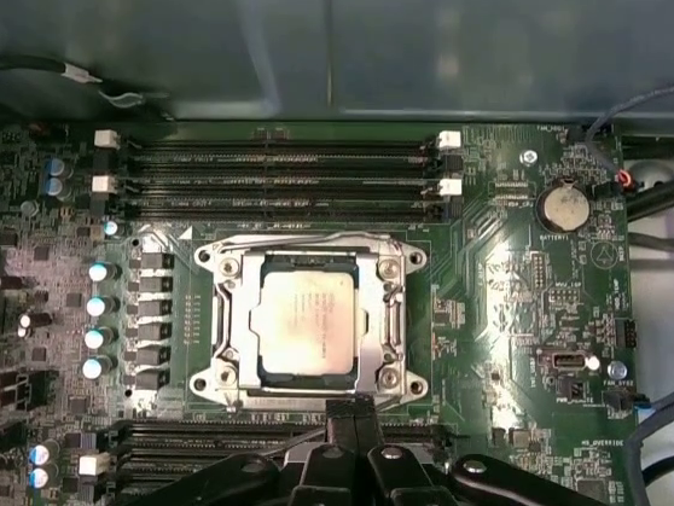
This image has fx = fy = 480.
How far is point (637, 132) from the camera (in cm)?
23.0
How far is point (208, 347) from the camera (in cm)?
21.0
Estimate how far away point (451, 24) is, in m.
0.14
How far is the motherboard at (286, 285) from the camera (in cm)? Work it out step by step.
Actual size: about 14.0 cm
Opposite edges: (285, 124), (287, 441)
Size in pixels = sqrt((287 - 285)^2 + (441 - 124)^2) = 317 px
Distance = focal length * actual size / size in pixels = 480 * 14.0 / 317 = 21.2 cm
